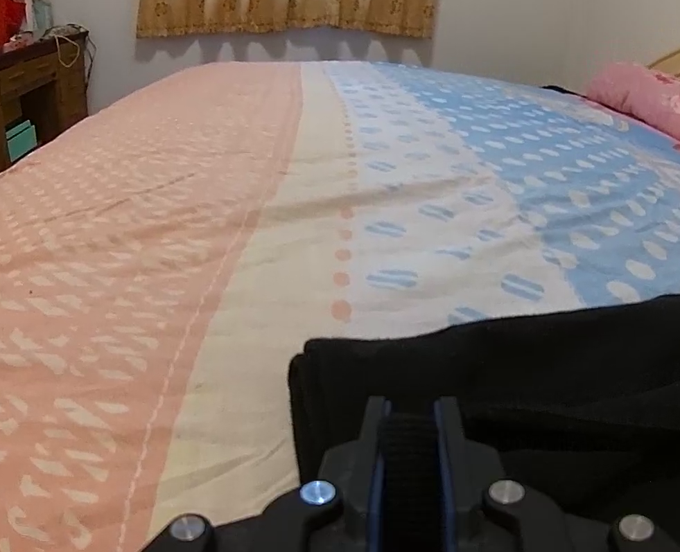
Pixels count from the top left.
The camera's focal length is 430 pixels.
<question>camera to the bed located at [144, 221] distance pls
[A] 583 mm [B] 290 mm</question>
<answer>[B]</answer>
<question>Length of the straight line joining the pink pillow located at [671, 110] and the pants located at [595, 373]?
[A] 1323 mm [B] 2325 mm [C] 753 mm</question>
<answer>[A]</answer>
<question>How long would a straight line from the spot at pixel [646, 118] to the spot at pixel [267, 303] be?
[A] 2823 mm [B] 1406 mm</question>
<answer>[B]</answer>
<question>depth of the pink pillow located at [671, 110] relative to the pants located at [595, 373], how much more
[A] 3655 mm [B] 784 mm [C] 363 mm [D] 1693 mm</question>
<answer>[B]</answer>
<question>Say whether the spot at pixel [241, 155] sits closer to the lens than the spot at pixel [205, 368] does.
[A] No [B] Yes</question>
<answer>[A]</answer>
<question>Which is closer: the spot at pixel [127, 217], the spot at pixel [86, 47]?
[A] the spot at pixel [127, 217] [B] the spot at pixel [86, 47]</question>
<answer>[A]</answer>
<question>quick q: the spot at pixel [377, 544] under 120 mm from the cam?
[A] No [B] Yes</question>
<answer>[B]</answer>
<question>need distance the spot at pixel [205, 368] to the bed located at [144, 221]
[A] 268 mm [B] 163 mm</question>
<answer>[B]</answer>
